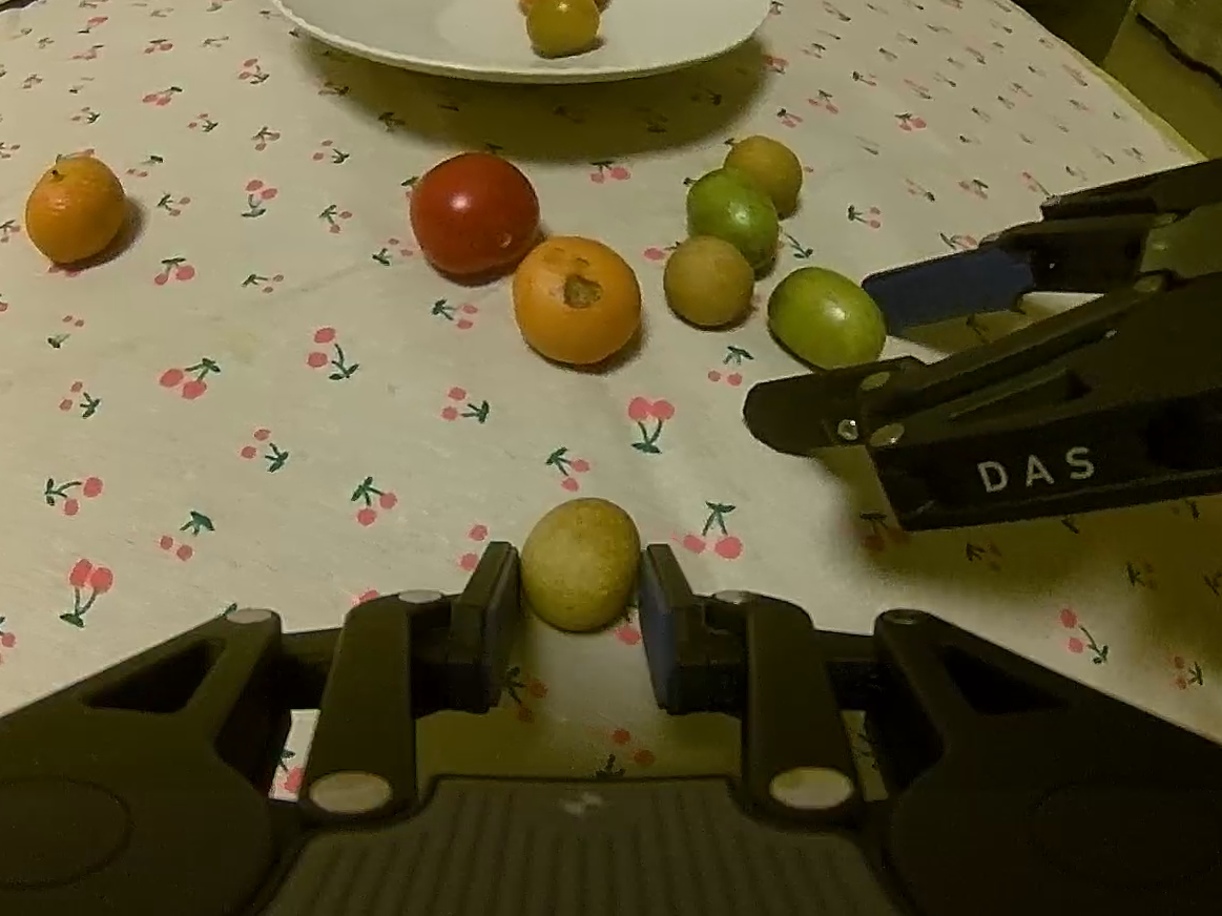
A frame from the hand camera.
Prompt: If your gaze crosses the photo side to side and lands on the orange fruit @ (x=74, y=210) earlier than the red tomato @ (x=471, y=205), which edge is it heading toward, left or right?
(1) right
(2) left
Response: (1) right

Prompt: From the camera's viewpoint, should the orange fruit @ (x=74, y=210) be moved right or left to close the sideways gap to the red tomato @ (x=471, y=205)?
(1) right
(2) left
Response: (1) right

